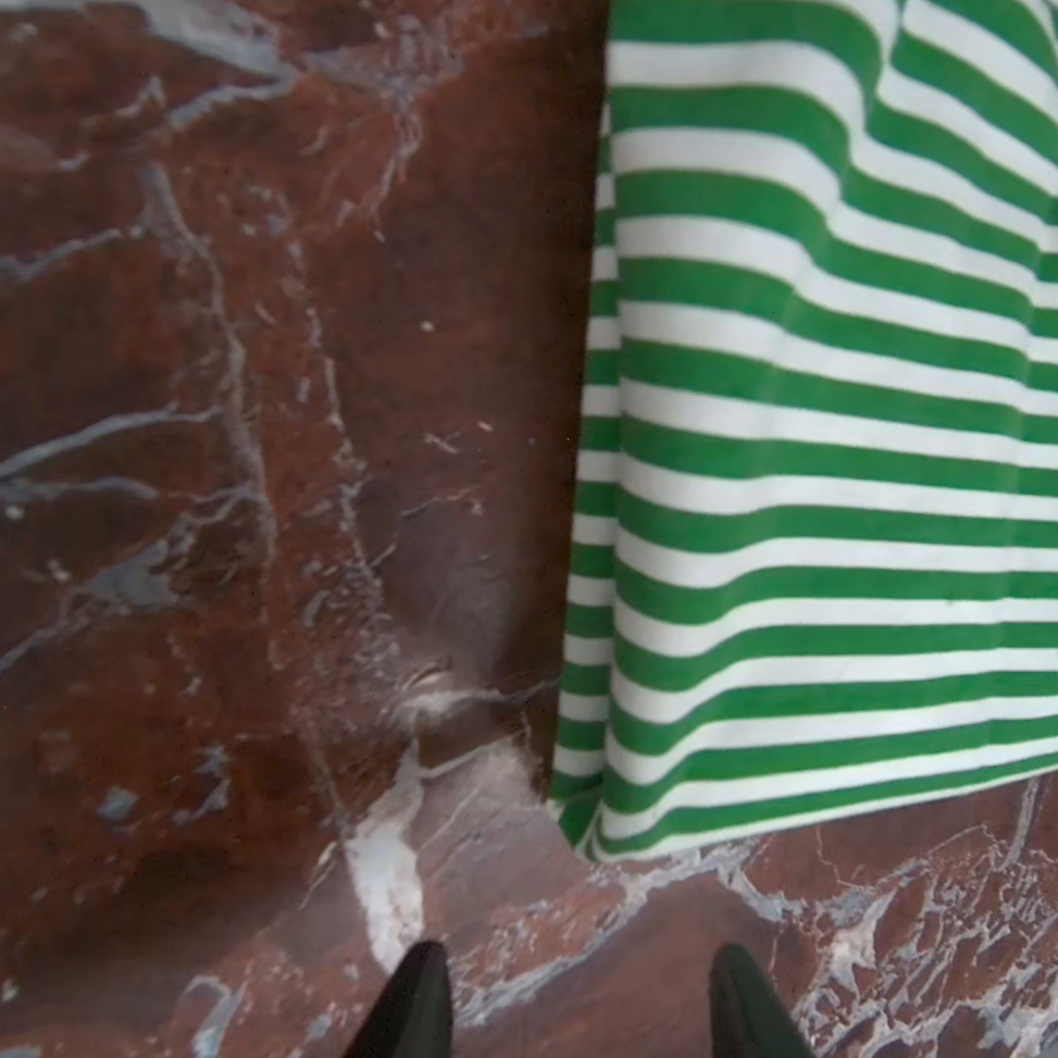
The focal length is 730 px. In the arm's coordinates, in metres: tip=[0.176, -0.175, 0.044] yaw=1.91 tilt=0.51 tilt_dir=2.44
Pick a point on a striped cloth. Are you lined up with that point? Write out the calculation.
Striped cloth: pixel (988, 159)
Where the gripper would land: (485, 837)
Gap right in the image ≈ 0.085 m
Gap up in the image ≈ 0.107 m
Image right, in the arm's axes = (cos(yaw), sin(yaw)) = (cos(1.91), sin(1.91)) = (-0.333, 0.943)
Image up, in the arm's axes = (-sin(yaw), cos(yaw)) = (-0.943, -0.333)
Move = gap right * image right + gap up * image up = 0.085 * (-0.333, 0.943) + 0.107 * (-0.943, -0.333) = (-0.129, 0.045) m
Goal = tip + move = (0.176, -0.175) + (-0.129, 0.045) = (0.047, -0.130) m
Length of the move = sqrt((-0.129)^2 + 0.045^2) = 0.137 m
Lined up (within 0.02 m)? 0.137 >= 0.02, so no
